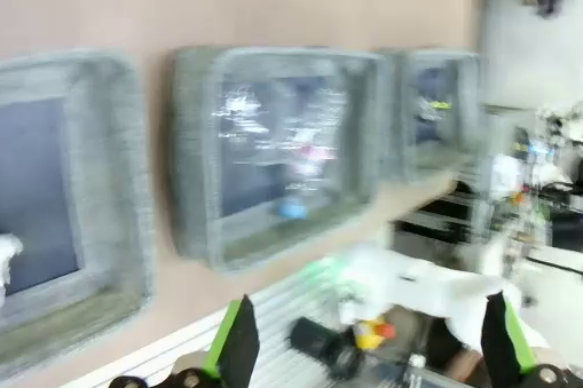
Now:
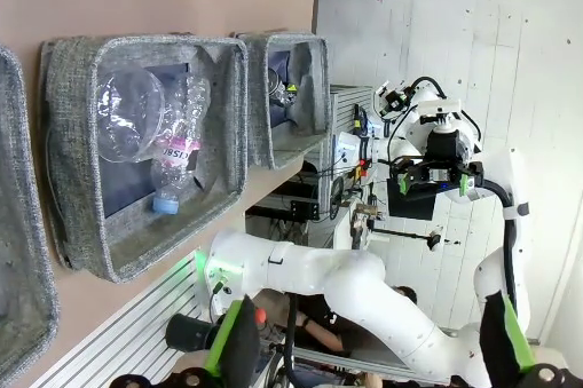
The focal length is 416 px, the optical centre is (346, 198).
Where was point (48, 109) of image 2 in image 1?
[173, 109]
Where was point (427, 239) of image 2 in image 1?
[582, 274]
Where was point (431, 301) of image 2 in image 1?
[578, 340]
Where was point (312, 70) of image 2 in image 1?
[460, 88]
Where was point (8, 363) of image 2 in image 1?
[95, 328]
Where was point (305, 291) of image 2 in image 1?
[434, 312]
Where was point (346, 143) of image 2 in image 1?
[504, 166]
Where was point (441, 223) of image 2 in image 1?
out of view
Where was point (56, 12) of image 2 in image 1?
[184, 21]
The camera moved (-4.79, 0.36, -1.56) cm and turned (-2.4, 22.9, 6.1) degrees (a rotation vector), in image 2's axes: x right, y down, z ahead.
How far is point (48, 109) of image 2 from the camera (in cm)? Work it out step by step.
Match in image 1: (173, 109)
Lens distortion: too large to triangulate
Depth by eye ≈ 28.1 cm
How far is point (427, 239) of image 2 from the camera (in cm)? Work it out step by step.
Match in image 1: (582, 274)
Lens distortion: too large to triangulate
Depth by eye ≈ 332.9 cm
